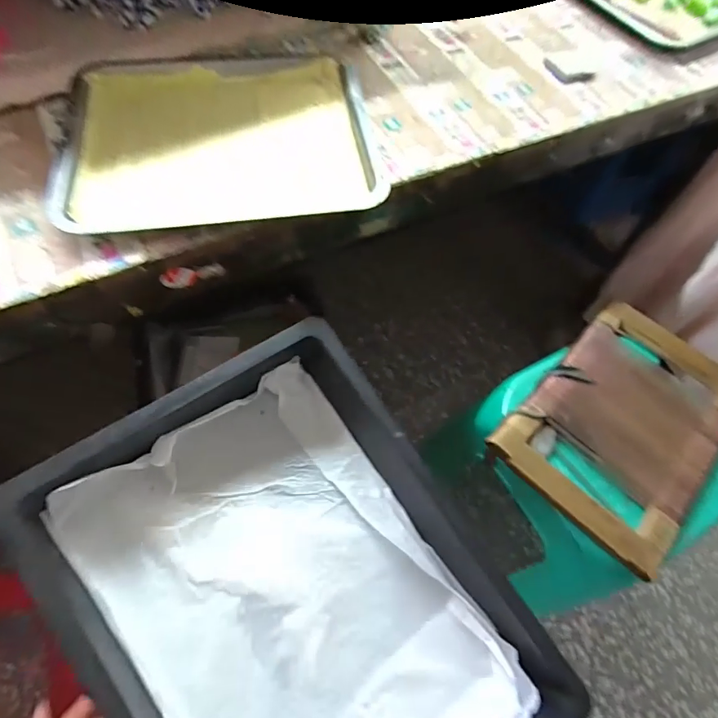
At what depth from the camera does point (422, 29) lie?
2.009 feet

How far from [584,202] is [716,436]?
794 mm

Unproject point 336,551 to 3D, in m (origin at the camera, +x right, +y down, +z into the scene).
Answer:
(-0.023, 0.199, 0.474)

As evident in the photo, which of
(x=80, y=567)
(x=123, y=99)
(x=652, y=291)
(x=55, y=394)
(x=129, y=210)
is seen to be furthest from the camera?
(x=55, y=394)

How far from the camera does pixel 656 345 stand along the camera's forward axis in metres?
0.674

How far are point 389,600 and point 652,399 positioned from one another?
1.400ft

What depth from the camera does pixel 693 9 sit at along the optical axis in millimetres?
663

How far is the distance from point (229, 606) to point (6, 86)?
590mm

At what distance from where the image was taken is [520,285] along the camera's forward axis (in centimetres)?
122.0

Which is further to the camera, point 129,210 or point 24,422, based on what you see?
point 24,422

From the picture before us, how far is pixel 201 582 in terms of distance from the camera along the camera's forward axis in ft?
1.391

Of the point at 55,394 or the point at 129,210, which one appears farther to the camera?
the point at 55,394

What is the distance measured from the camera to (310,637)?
0.443 m

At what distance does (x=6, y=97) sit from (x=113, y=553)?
1.601ft

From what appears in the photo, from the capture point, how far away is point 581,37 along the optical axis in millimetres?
621

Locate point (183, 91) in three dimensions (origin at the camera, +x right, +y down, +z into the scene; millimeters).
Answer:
(-198, -300, 515)

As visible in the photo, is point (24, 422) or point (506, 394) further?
point (24, 422)

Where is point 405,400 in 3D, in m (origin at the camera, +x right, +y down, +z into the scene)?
(0.115, 0.101, 1.122)

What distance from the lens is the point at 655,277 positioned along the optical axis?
826 mm

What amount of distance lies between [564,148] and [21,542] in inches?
26.41

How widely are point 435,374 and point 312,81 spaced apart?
2.489 feet

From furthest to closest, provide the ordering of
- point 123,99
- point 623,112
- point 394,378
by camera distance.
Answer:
point 394,378 > point 623,112 > point 123,99

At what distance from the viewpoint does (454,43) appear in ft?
1.975
